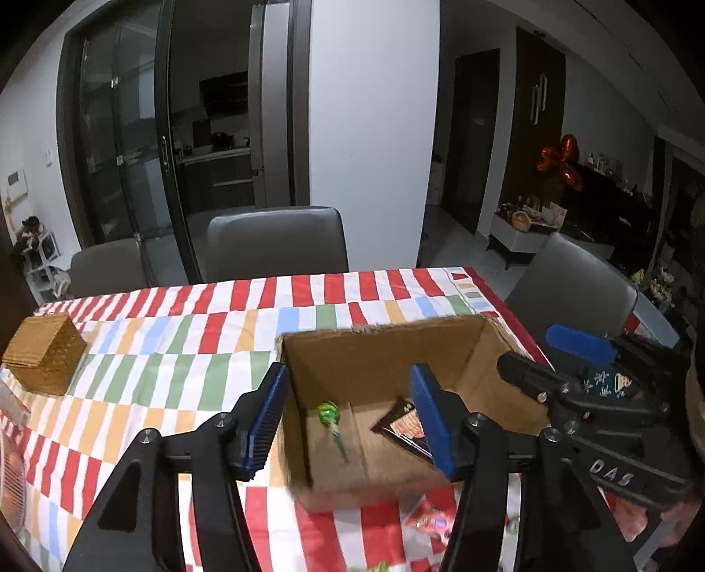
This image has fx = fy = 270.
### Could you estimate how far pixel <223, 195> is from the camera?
2.863 meters

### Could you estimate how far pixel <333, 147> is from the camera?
1.090 meters

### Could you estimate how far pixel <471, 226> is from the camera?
2.684 meters

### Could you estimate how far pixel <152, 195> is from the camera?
1.160 meters

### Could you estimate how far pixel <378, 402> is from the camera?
0.347 meters

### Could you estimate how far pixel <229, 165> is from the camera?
2.670 meters

